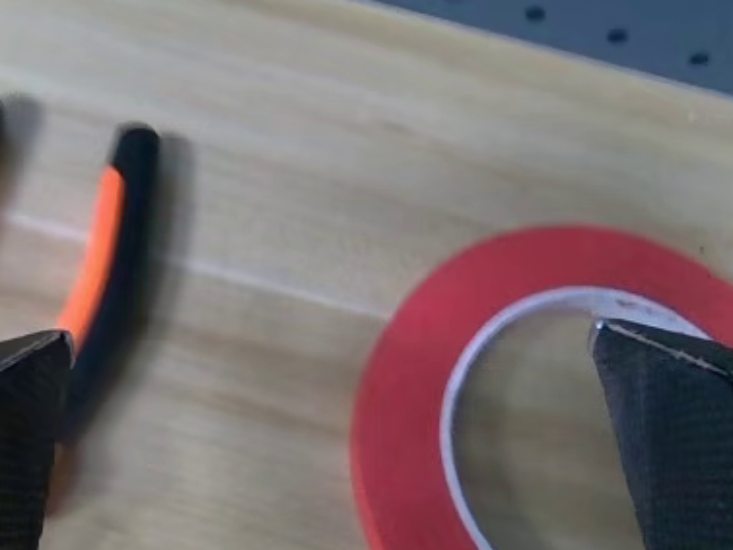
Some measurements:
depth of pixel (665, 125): 9.2 inches
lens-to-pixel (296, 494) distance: 6.6 inches
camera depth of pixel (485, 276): 7.7 inches
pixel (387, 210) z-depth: 8.0 inches
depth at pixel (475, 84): 8.9 inches
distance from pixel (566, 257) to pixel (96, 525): 5.2 inches
